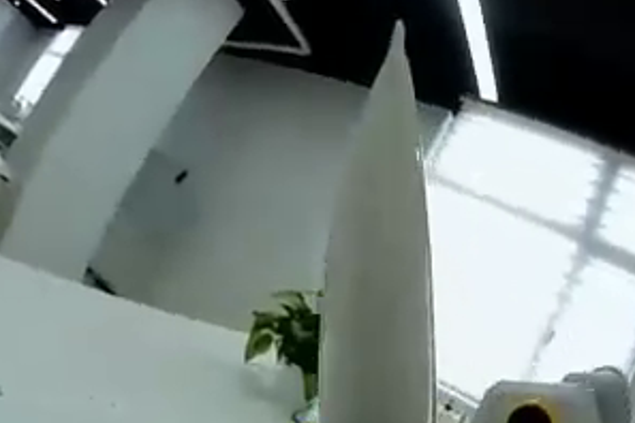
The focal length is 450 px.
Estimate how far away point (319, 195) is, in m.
3.11
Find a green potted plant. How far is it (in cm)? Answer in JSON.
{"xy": [287, 332], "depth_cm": 120.6}
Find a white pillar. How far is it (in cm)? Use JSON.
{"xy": [140, 56], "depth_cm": 245.4}
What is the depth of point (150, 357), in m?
0.97
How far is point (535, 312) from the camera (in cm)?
248.3
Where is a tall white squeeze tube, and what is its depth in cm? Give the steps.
Location: (377, 387)
Endpoints: (321, 364), (432, 364)
Apparent size = 432 - 321 = 111 px
Real size: about 2.2 cm
Depth = focal length * real size / apparent size = 450 * 2.2 / 111 = 8.9 cm
